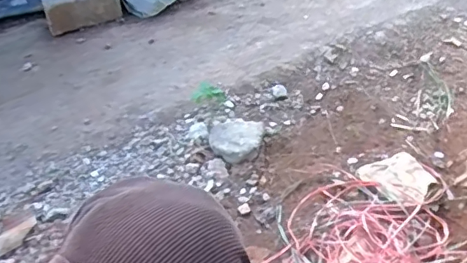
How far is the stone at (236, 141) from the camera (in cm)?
106.9
